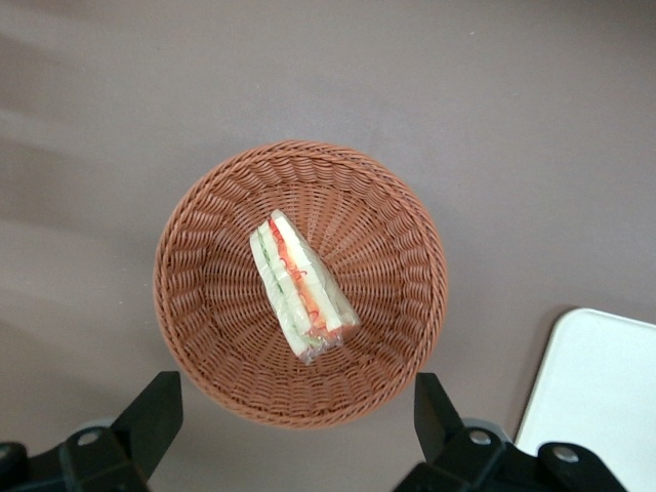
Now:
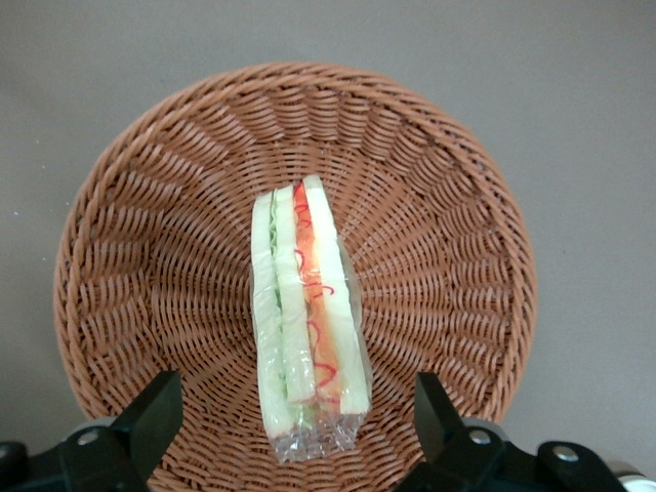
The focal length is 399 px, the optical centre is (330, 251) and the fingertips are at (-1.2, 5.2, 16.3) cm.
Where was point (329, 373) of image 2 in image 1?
[315, 314]
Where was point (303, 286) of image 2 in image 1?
[290, 276]
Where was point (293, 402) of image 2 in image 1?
[303, 335]
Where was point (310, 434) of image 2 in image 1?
[319, 347]
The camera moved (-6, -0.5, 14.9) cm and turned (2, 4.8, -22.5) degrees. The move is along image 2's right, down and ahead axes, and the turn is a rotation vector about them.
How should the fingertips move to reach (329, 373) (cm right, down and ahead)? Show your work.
Match in image 1: (315, 314)
Lens distortion: small
With the camera's turn undone = (315, 314) rotated by (-2, -4.8, 22.5) degrees = (256, 311)
Disparity in x = 256 - 329 = -73 px
Pixels from centre = 256 - 330 = -74 px
Depth = (focal length * move right - pixels from centre * move ahead) / disparity = (399 * (-6) - (-74) * 14.9) / (-73) = (-2394 - (-1102.6)) / (-73) = -1291.4 / (-73) = 17.7 cm
Right of the camera = (x - centre x) * depth / focal length = (329 - 330) * 17.7 / 399 = 0.0 cm
Down from the camera = (y - centre y) * depth / focal length = (373 - 251) * 17.7 / 399 = 5.4 cm
Offset = (right, down, depth) - fingertips = (0.0, 5.4, 17.7) - (-1.2, 5.2, 16.3) = (1.2, 0.2, 1.4) cm
Between the fingers? maybe
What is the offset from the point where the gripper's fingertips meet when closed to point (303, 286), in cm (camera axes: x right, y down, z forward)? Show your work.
Match in image 1: (290, 276)
Lens distortion: small
With the camera's turn undone = (290, 276) rotated by (-2, -4.8, 22.5) degrees = (247, 266)
Disparity in x = 247 - 303 = -56 px
Pixels from centre = 247 - 330 = -83 px
Depth = (focal length * move right - pixels from centre * move ahead) / disparity = (399 * (-6) - (-83) * 14.9) / (-56) = (-2394 - (-1236.7)) / (-56) = -1157.3 / (-56) = 20.7 cm
Right of the camera = (x - centre x) * depth / focal length = (303 - 330) * 20.7 / 399 = -1.4 cm
Down from the camera = (y - centre y) * depth / focal length = (286 - 251) * 20.7 / 399 = 1.8 cm
Offset = (right, down, depth) - fingertips = (-1.4, 1.8, 20.7) - (-1.2, 5.2, 16.3) = (-0.2, -3.4, 4.4) cm
Between the fingers? no
